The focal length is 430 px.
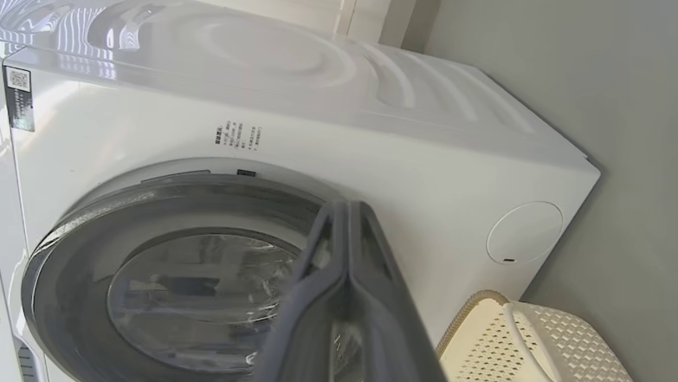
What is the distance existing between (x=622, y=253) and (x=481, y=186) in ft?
0.59

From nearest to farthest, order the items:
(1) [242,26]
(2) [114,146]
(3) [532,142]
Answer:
1. (2) [114,146]
2. (3) [532,142]
3. (1) [242,26]

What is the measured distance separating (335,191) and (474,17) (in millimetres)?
656

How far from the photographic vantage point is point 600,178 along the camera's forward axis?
54.1cm

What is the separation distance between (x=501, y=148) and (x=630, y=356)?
26.4 cm

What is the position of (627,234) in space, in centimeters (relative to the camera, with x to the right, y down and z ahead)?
(33.2, 5.0, 49.8)

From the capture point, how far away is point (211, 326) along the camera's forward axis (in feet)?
2.09

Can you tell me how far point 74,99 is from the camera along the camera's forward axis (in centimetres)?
38.5

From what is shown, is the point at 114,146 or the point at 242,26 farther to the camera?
the point at 242,26

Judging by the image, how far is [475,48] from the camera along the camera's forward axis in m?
0.88

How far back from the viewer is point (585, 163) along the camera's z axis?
1.700 feet

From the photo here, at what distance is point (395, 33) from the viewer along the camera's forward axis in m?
1.09

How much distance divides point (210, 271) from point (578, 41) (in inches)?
23.84

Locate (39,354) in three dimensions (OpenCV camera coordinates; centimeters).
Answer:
(-40.3, 22.0, 58.2)

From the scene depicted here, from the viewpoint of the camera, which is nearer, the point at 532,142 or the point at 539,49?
the point at 532,142

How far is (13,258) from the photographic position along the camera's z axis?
1.609 ft

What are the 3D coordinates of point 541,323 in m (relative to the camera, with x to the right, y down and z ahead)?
(0.217, 0.141, 0.474)

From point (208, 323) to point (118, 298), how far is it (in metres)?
0.14

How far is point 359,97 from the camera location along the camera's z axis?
49.9 centimetres

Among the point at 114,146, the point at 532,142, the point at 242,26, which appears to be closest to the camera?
the point at 114,146

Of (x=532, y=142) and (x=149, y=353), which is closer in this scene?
(x=532, y=142)

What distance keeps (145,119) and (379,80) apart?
1.006 ft

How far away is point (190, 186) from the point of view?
16.07 inches
